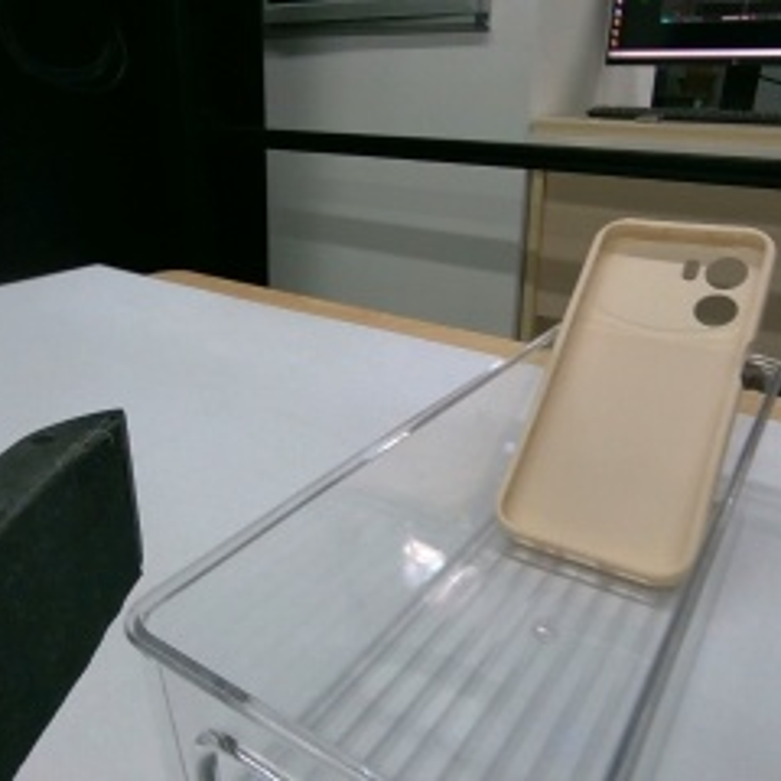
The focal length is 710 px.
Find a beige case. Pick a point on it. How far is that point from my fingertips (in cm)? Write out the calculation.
Where the fingertips would meet: pixel (461, 430), depth ≈ 11.2 cm
Beige case: pixel (606, 499), depth ≈ 28.4 cm
Forward = object depth - fingertip depth = 28.4 - 11.2 = 17.2 cm
Right of the fingertips ≈ 7.2 cm
Down from the fingertips ≈ 3.8 cm
Straight-line distance = √(forward² + right² + down²) = √(17.2² + 7.2² + 3.8²) = 19.0 cm
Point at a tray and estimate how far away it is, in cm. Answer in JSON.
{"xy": [375, 642], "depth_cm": 23.8}
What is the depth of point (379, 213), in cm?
171.9
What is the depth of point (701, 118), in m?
1.499
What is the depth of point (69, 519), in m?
0.076
